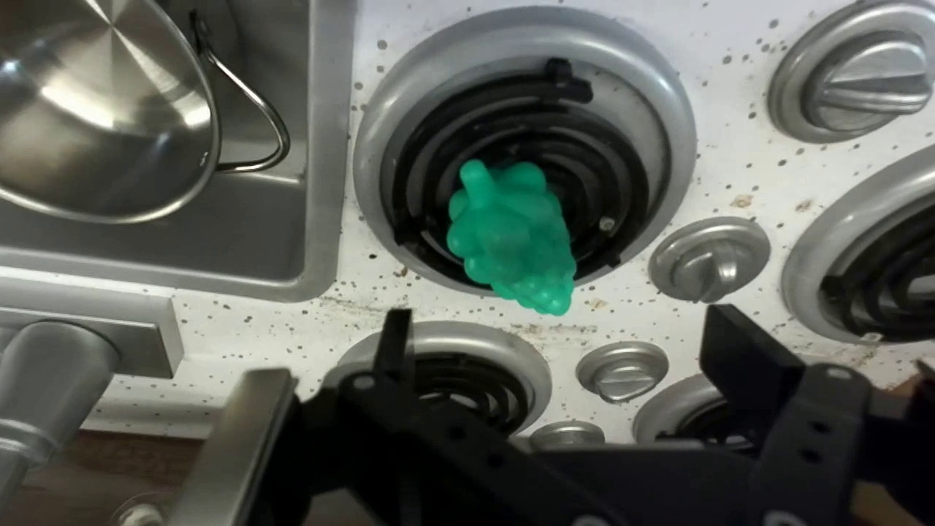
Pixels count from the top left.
If you ran np.flipud on the photo, which side would the silver pot near (108, 108) appear on, left or right?

left

If the silver pot near (108, 108) is the target, which direction of camera turn would worsen the aim, right or left?

right

